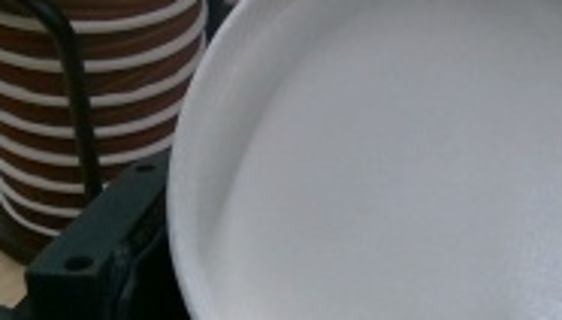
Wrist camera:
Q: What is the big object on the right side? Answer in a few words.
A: A round white dish
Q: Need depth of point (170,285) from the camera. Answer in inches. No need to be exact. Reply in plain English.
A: Roughly 3 in.
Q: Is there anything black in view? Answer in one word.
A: Yes
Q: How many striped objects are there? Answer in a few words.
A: One striped object
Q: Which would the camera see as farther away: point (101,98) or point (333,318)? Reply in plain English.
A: It would be point (101,98).
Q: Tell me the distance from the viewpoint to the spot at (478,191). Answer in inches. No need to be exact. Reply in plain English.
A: Depth: 3 in.
